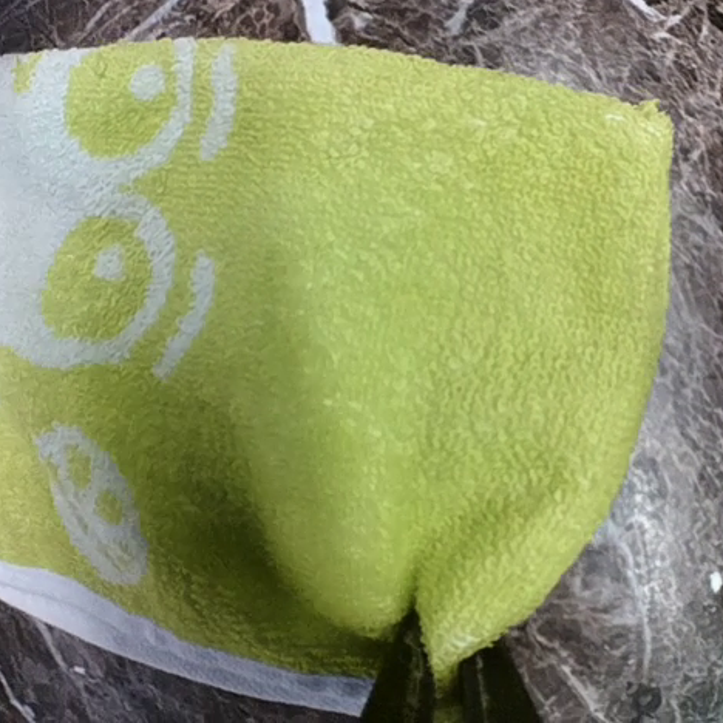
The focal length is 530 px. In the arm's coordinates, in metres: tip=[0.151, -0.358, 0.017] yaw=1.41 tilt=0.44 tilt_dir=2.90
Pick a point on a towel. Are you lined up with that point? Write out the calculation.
Towel: at (311, 312)
Going straight down, the gripper lands at: (449, 635)
Gap right in the image: about -0.022 m
Gap up in the image: about 0.060 m
Image right, in the arm's axes = (cos(yaw), sin(yaw)) = (cos(1.41), sin(1.41)) = (0.160, 0.987)
Image up, in the arm's axes = (-sin(yaw), cos(yaw)) = (-0.987, 0.160)
Move = gap right * image right + gap up * image up = -0.022 * (0.160, 0.987) + 0.060 * (-0.987, 0.160) = (-0.063, -0.012) m
Goal = tip + move = (0.151, -0.358) + (-0.063, -0.012) = (0.088, -0.370) m
Length of the move = sqrt((-0.063)^2 + (-0.012)^2) = 0.064 m
Lined up (within 0.02 m)? 0.064 >= 0.02, so no
